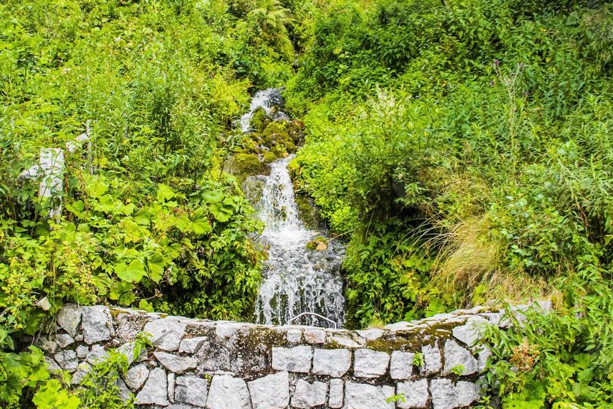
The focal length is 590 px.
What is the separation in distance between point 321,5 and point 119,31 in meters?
5.91

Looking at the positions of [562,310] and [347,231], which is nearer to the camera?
[562,310]

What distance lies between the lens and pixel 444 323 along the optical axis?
209 inches

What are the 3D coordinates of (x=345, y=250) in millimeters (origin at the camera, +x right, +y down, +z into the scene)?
(529, 645, 8256)

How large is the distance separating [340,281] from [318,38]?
22.2 ft

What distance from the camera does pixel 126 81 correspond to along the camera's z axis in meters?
8.46

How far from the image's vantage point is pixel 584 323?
16.2ft

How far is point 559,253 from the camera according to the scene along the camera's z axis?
5.65 metres

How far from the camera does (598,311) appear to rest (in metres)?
4.91

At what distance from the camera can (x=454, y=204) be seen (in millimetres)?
6663

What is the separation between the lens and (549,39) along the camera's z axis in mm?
9356

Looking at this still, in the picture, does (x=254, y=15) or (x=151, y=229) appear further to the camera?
(x=254, y=15)

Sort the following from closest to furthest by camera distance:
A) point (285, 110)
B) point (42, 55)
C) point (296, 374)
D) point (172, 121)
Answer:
point (296, 374)
point (172, 121)
point (42, 55)
point (285, 110)

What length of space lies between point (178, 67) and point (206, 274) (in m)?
3.68

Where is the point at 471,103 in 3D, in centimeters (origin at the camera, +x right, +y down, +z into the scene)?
(223, -138, 815)

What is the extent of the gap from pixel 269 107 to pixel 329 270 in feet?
16.5

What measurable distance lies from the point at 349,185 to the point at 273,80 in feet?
17.2

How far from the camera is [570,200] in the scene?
5894 mm

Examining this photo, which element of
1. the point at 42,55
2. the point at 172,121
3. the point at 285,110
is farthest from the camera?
the point at 285,110

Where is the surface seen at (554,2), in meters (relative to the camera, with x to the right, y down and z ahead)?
(4.39, -3.60, 10.72)

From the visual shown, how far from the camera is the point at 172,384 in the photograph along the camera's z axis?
198 inches

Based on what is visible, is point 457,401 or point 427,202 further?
point 427,202

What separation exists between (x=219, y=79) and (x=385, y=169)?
5070mm
